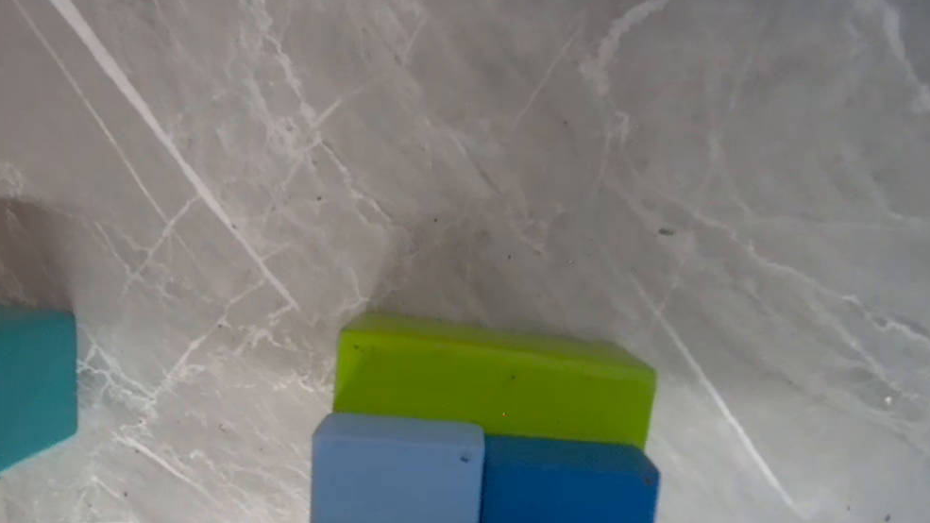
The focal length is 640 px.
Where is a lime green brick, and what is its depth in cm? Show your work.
Position in the image: (493, 380)
Opposite edges: (337, 362), (653, 402)
Size in pixels = √((653 - 337)² + (402 - 362)²) = 319 px
True size ≈ 6.0 cm
Depth = focal length × true size / size in pixels = 640 × 6.0 / 319 = 12.0 cm
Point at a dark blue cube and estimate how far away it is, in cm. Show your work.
Position in the image: (566, 508)
Opposite edges: (482, 504), (655, 518)
Size in pixels = √((655 - 482)² + (518 - 504)²) = 174 px
True size ≈ 2.9 cm
Depth = focal length × true size / size in pixels = 640 × 2.9 / 174 = 10.7 cm
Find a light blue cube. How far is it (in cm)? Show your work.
Position in the image: (394, 494)
Opposite edges: (312, 495), (480, 500)
Size in pixels = √((480 - 312)² + (500 - 495)²) = 168 px
True size ≈ 2.9 cm
Depth = focal length × true size / size in pixels = 640 × 2.9 / 168 = 11.0 cm
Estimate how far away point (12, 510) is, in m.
0.162
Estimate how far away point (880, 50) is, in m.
0.135
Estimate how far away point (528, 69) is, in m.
0.139
